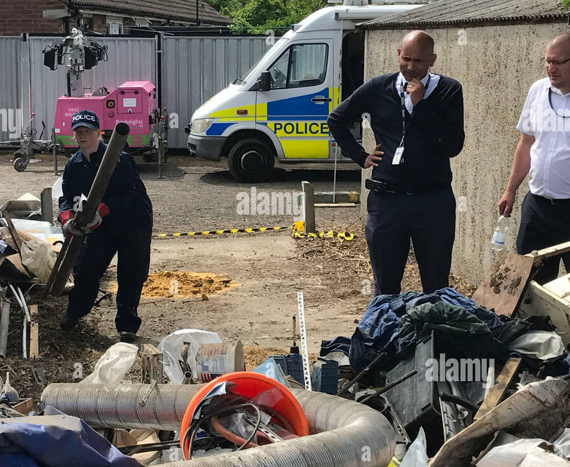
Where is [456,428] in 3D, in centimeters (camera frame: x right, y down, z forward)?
(82, 94, 430)

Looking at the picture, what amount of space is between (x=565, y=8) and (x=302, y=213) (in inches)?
241

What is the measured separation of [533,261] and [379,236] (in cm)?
98

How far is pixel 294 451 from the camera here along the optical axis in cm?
336

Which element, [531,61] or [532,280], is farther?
[531,61]

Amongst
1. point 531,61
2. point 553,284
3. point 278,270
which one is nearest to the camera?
point 553,284

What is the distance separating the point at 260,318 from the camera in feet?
25.6

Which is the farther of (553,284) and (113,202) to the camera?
(113,202)

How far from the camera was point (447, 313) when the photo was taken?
15.7 feet

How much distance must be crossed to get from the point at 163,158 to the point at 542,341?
14905 mm

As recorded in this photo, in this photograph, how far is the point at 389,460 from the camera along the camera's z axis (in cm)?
373

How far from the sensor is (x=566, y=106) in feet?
17.7

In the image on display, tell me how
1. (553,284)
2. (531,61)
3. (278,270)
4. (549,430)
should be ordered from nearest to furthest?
(549,430)
(553,284)
(531,61)
(278,270)

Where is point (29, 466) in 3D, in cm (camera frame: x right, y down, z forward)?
(-102, 93, 352)

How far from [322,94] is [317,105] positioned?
0.74ft

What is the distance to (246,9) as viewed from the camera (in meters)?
29.4

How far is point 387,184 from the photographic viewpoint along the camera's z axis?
5.68 m

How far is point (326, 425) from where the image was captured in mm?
4006

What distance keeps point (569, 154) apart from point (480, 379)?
1.57 metres

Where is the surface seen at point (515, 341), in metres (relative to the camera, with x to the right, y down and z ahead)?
(1.26, 0.59, 4.90)

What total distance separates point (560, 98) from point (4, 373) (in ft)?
13.3

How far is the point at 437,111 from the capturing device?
5626 millimetres

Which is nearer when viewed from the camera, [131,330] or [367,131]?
[131,330]
